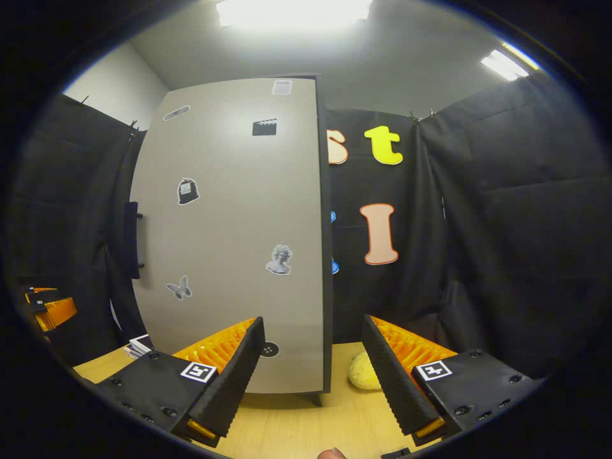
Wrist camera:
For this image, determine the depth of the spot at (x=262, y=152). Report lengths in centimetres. 29 centimetres
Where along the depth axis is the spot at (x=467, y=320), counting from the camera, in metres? 0.50 metres
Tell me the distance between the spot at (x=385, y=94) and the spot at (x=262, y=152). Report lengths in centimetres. 113 centimetres
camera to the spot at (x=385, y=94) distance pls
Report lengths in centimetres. 89 centimetres
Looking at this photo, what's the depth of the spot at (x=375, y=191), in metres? 0.82 metres
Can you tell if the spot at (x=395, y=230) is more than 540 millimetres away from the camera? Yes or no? yes
